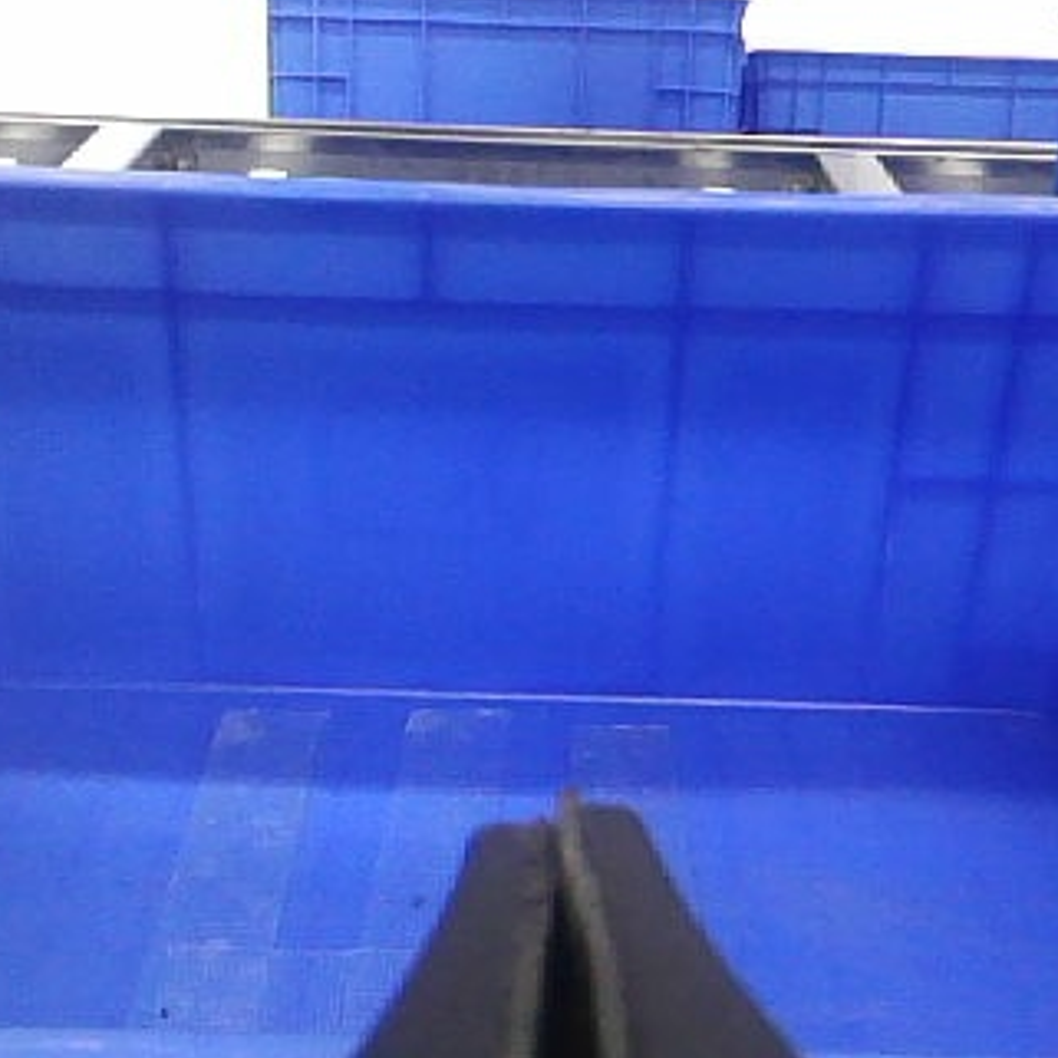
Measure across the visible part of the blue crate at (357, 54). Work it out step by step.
Physical size ≈ 42.9 cm
Edge pixels: (272, 48), (740, 66)
Size in the image = √((740 − 272)² + (66 − 48)²) = 468 px
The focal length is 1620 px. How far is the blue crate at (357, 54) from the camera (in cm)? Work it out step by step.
Distance = focal length × physical size ÷ size in the image = 1620 × 42.9 ÷ 468 = 148.5 cm
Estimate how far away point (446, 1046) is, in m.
0.08
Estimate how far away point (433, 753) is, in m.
0.48
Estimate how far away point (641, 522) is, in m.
0.47
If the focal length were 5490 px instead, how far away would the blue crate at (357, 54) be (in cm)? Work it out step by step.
Distance = focal length × physical size ÷ size in the image = 5490 × 42.9 ÷ 468 = 503.2 cm
